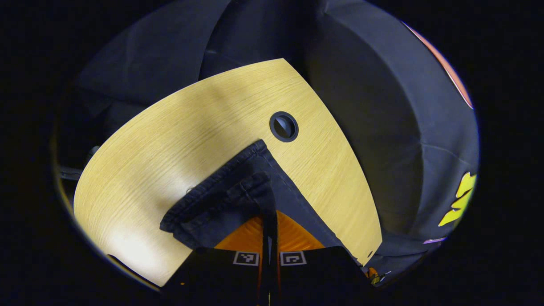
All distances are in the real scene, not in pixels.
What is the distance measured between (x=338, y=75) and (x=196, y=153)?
0.929ft

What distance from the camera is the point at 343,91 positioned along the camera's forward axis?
0.236m

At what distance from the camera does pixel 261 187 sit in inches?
6.75

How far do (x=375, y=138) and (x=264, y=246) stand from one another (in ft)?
1.010

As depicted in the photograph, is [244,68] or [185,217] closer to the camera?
[185,217]

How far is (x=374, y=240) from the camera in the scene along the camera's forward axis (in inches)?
15.05

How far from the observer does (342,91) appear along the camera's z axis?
0.780 feet

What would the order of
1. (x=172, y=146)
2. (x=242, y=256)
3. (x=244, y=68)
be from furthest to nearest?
(x=244, y=68) → (x=172, y=146) → (x=242, y=256)

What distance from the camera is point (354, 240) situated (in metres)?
0.295

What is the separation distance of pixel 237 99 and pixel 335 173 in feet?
0.800

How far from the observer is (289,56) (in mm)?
260

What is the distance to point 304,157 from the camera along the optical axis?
237 mm

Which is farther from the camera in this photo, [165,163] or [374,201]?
[374,201]

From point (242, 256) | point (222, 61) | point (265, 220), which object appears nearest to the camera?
point (242, 256)

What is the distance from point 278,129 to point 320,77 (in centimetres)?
17.0

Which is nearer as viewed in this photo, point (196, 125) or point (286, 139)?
point (196, 125)

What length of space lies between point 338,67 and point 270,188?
10.59 inches

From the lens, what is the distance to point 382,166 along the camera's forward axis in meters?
0.281

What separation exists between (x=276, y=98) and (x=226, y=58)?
310 millimetres

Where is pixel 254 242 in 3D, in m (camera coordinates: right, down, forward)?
(-0.013, 0.072, 0.083)

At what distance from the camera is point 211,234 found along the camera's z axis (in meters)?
0.133

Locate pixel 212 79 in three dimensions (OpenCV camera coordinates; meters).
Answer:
(-0.093, -0.131, 0.182)

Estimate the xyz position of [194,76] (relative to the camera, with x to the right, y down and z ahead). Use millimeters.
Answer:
(-280, -314, 388)
